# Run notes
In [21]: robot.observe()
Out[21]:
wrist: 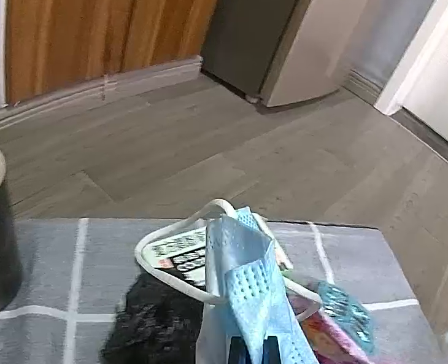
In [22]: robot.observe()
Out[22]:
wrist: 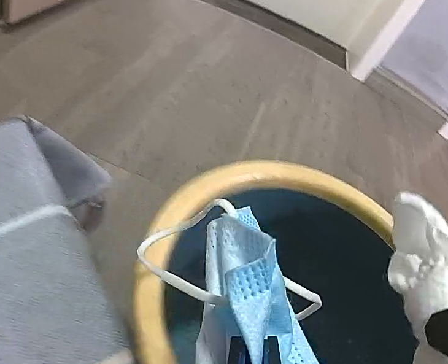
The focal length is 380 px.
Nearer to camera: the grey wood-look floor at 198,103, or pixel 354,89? grey wood-look floor at 198,103
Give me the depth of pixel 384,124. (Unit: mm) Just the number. 1113
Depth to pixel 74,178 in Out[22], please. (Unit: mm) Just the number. 415
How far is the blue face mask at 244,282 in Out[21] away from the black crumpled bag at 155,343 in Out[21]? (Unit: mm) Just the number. 147
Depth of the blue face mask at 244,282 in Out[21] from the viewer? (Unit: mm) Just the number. 113
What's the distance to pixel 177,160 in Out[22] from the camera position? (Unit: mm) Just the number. 673
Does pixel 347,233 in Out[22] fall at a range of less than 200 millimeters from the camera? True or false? false
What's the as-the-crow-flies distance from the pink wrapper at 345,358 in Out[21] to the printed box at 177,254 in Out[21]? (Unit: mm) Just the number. 165
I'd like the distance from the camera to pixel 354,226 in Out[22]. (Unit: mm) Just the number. 329
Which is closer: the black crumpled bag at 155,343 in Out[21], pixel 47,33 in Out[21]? black crumpled bag at 155,343 in Out[21]
